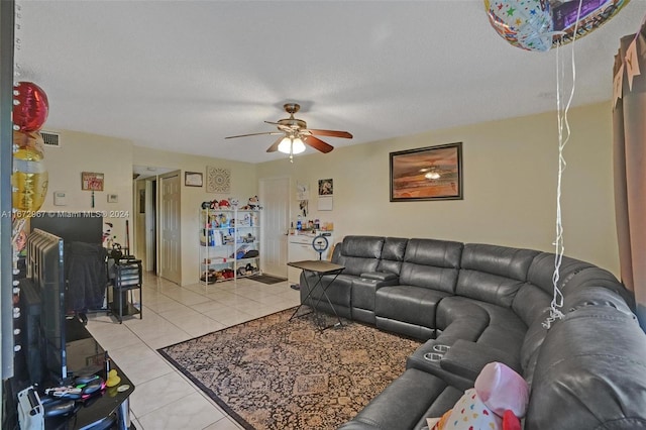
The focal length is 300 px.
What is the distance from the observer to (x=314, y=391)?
2203 millimetres

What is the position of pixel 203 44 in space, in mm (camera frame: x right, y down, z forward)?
(-769, -1093, 1904)

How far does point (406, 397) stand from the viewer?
58.0 inches

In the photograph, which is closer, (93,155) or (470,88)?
(470,88)

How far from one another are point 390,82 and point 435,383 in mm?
2175

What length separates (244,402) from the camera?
209 centimetres

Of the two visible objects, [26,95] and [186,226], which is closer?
[26,95]

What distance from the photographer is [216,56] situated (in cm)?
203

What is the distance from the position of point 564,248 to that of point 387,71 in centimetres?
265

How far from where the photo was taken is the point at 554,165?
10.3 ft

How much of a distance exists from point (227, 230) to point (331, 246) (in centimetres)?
226

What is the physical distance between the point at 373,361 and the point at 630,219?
205 centimetres

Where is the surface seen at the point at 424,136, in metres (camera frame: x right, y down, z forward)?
(1.39, -1.07, 4.07)

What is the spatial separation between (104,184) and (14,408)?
379 cm

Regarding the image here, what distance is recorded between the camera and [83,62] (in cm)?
209

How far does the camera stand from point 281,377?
2.40 metres

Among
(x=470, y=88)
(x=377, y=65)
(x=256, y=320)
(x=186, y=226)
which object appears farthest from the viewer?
(x=186, y=226)

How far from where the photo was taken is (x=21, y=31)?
176cm

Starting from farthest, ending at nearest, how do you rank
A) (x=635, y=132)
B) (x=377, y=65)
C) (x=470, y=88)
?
(x=470, y=88) → (x=377, y=65) → (x=635, y=132)

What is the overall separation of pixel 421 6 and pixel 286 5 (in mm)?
712

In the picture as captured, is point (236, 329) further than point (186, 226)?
No

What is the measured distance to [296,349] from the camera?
2.86 meters

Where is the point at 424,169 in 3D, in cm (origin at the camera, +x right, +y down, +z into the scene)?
(140, -63, 409)
